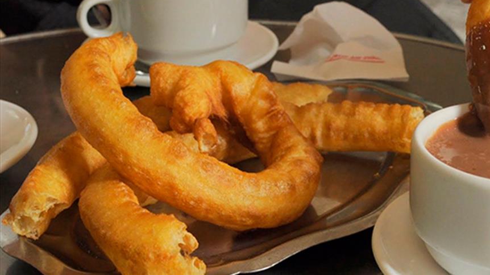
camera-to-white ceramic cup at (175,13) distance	82 centimetres
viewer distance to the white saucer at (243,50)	87 centimetres
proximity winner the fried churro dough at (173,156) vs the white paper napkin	the fried churro dough
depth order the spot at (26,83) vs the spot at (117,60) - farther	the spot at (26,83)
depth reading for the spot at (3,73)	83 centimetres
